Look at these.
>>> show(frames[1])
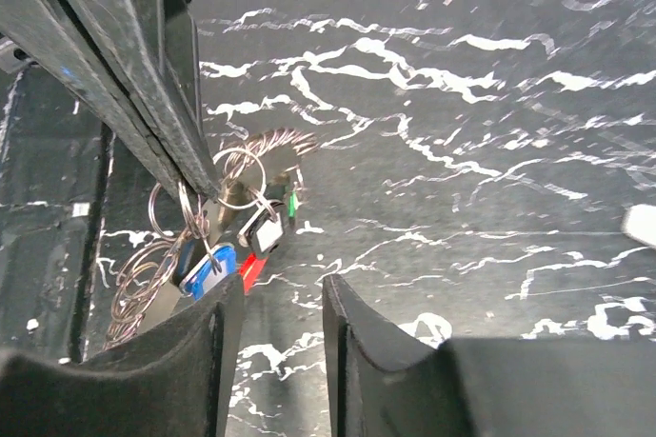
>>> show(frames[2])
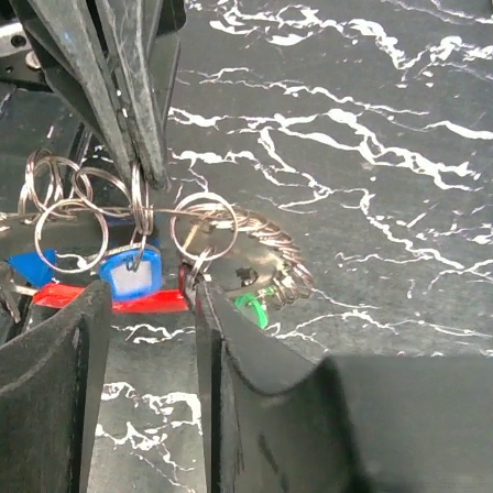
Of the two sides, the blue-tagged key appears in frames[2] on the left.
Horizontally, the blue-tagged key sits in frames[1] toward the left.
